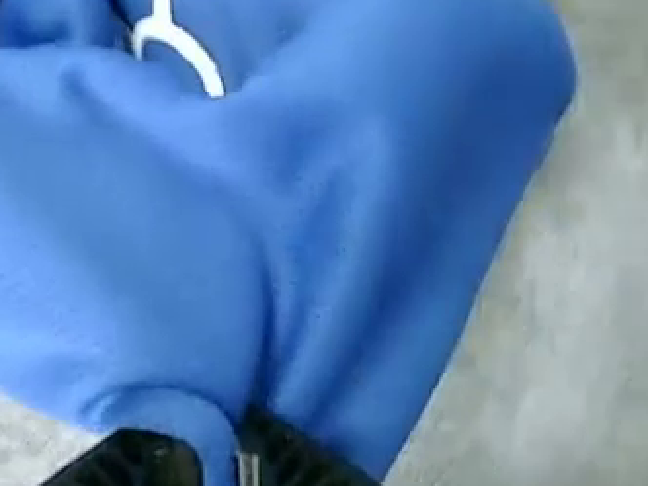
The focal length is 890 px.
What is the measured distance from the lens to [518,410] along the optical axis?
0.740 ft

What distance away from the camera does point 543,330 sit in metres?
0.223

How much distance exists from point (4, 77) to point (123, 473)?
3.45 inches

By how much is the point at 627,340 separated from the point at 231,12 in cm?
12.5

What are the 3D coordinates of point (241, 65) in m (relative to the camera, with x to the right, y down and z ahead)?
(-0.017, -0.035, 0.178)

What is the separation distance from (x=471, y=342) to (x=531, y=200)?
3.8 centimetres

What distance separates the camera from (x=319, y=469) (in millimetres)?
116

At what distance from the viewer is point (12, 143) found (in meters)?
0.158

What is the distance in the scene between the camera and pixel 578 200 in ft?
0.704

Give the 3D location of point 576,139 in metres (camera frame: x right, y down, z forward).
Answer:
(0.058, -0.024, 0.211)

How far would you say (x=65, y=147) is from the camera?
0.159 metres

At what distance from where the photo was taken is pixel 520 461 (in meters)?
0.228

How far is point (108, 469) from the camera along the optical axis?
4.47 inches

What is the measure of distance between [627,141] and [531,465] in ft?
0.273

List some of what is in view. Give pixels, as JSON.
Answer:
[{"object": "blue shirt", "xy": [237, 200]}]
